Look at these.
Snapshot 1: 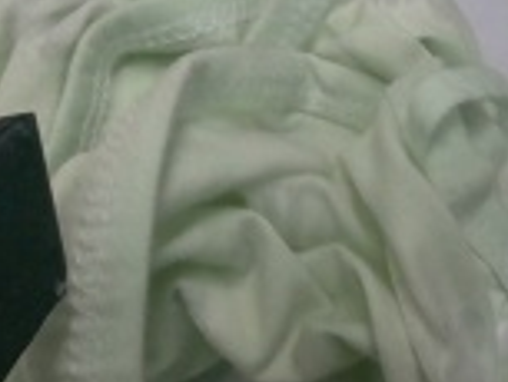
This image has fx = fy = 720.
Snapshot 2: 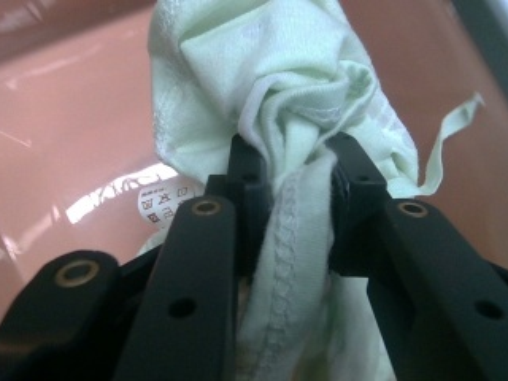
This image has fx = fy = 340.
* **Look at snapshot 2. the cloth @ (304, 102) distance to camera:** 3.8 inches
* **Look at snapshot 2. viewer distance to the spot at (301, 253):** 3.2 inches
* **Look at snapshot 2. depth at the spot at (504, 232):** 5.2 inches
